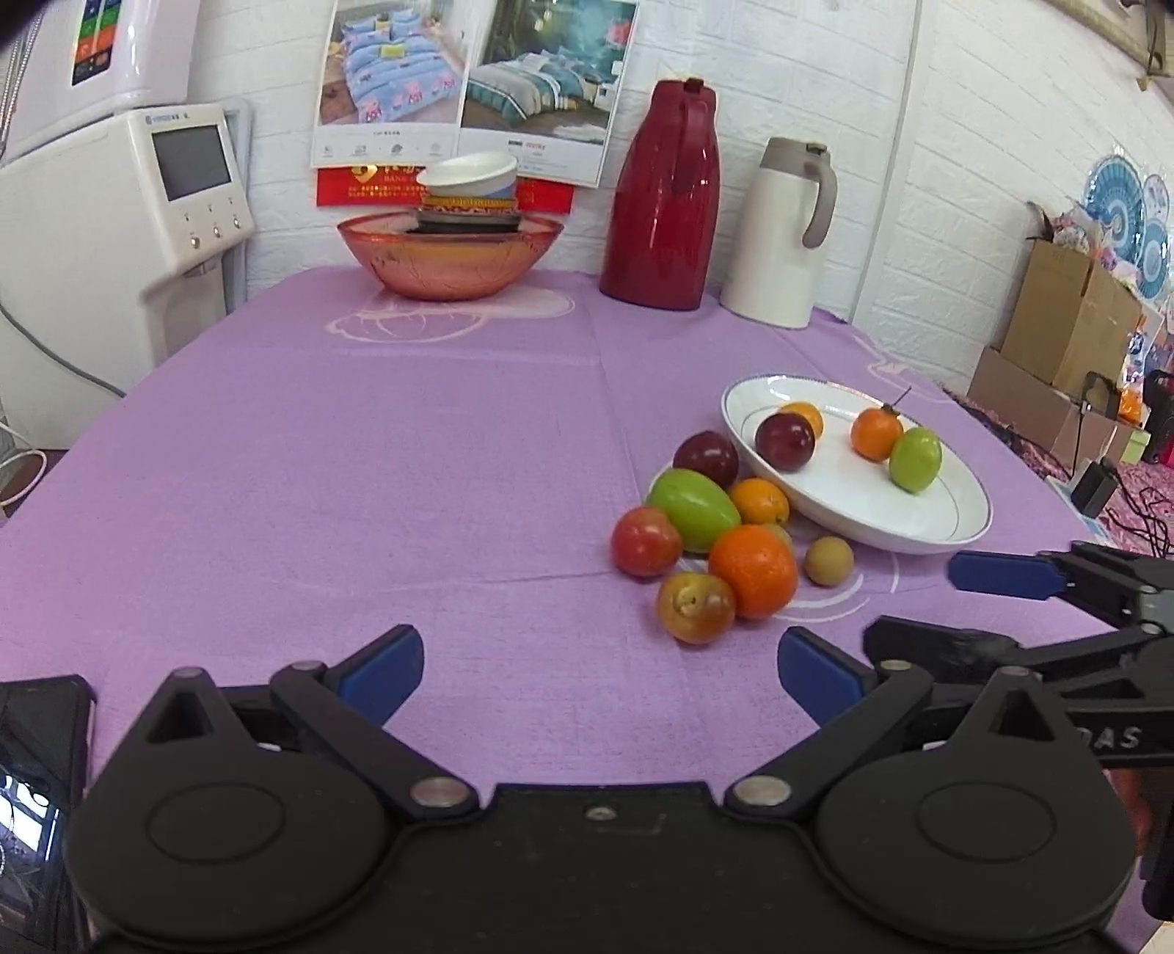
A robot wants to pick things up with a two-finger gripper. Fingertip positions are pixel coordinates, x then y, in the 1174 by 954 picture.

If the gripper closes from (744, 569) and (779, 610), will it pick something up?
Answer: No

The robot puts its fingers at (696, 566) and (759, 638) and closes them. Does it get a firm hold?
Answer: Yes

